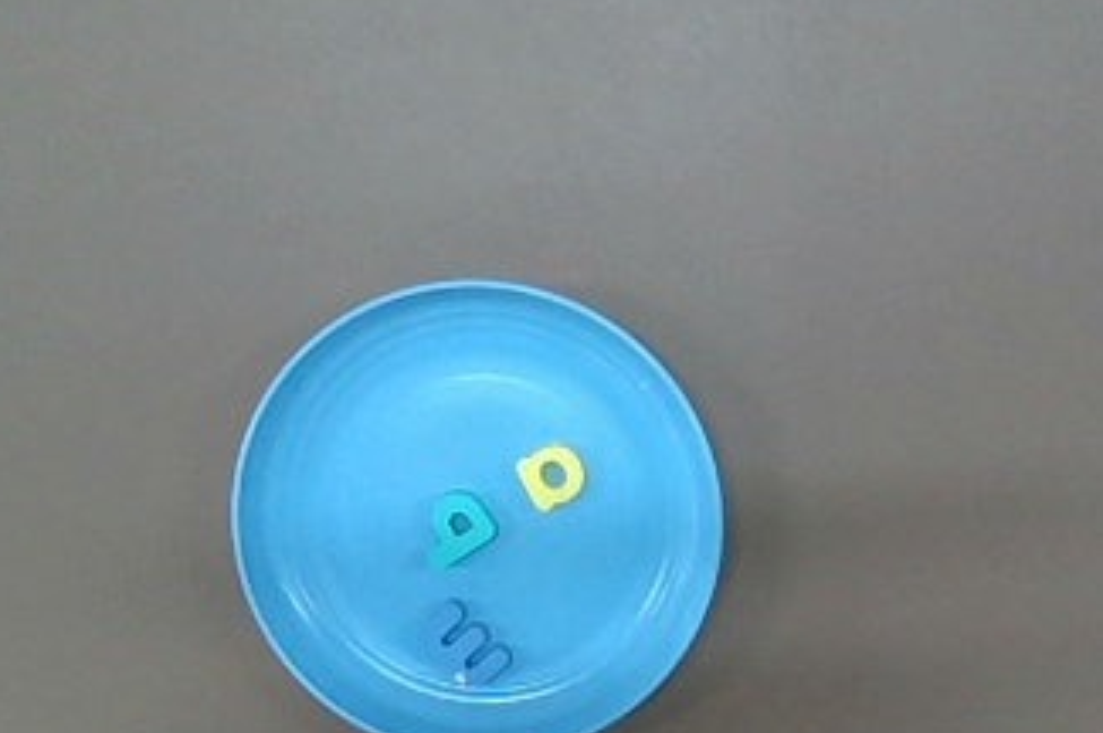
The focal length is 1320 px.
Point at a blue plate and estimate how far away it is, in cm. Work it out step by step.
Position in the image: (480, 500)
Edge pixels: (235, 520), (721, 520)
Apparent span = 721 - 235 = 486 px
Real span ≈ 19.5 cm
Distance = focal length * real span / apparent span = 1320 * 19.5 / 486 = 53.0 cm
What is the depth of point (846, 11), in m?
0.518
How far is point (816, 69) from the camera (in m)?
0.522
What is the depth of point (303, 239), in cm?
53.4
